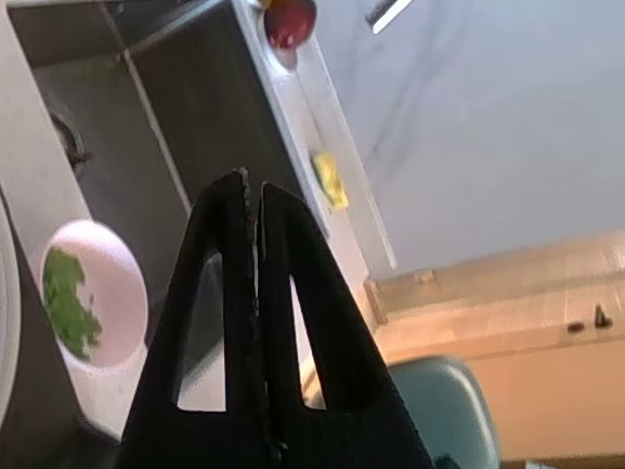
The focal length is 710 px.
Operator: Estimate the camera's range to the point at (623, 194).
Robot: Somewhere near 1.122 m.
Operator: Distance of the point at (596, 176) relative to the point at (459, 17)?
Robot: roughly 0.305 m
Operator: Does the point at (230, 41) sit beyond the 3 m mark from the camera?
Robot: No.
Operator: How far back from the lens is the point at (182, 112)?
Robot: 1.133 m, roughly.
Operator: Camera distance of the point at (596, 176)?
Robot: Roughly 1.122 m.
Operator: depth from camera for the point at (191, 126)
Robot: Depth: 1.135 m.
